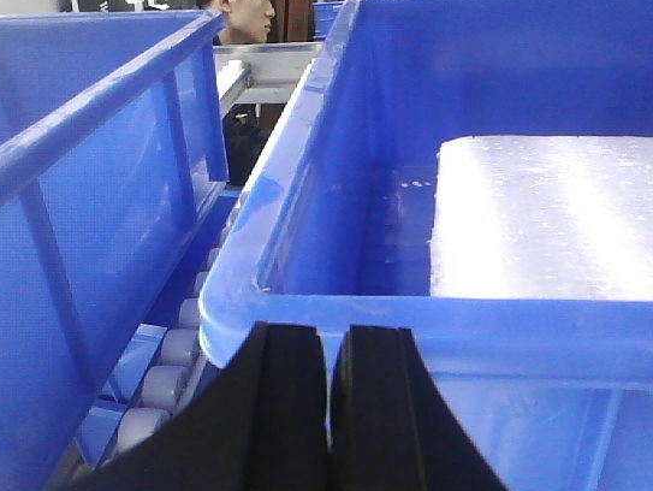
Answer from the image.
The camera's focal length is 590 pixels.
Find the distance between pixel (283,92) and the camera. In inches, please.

41.0

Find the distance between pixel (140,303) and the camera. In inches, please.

16.5

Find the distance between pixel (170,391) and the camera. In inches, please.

14.9

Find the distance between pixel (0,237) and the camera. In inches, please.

10.3

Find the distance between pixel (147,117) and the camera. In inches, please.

16.4

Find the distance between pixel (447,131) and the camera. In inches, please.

23.1

